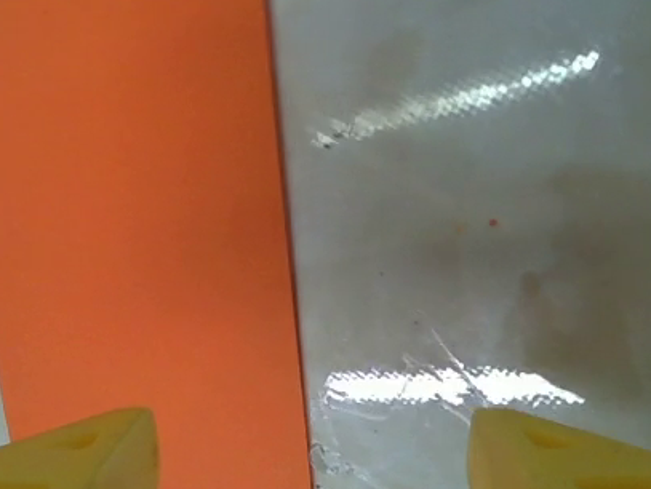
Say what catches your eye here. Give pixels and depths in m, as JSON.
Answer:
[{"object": "paper", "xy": [119, 178], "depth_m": 0.144}]

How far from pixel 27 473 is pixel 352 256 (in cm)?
6.7

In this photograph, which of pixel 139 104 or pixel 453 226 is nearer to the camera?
pixel 453 226

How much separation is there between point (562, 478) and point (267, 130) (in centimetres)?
8.0

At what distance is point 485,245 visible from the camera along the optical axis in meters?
0.108

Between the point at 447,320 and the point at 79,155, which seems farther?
the point at 79,155

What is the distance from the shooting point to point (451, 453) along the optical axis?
0.121 metres

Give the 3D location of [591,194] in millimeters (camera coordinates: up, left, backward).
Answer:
(8, -41, -98)

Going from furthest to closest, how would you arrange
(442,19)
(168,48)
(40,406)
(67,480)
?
(40,406) → (168,48) → (442,19) → (67,480)

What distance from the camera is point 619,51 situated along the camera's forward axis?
0.090 meters

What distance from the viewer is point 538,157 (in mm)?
100

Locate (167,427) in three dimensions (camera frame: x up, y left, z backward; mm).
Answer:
(-45, 39, -158)

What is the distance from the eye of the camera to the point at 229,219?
13.2cm

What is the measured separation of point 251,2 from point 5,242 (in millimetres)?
103

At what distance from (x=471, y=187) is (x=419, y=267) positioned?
18mm

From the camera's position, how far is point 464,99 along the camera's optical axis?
10.3 centimetres

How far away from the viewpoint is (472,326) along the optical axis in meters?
0.113

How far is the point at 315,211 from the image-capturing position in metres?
0.122
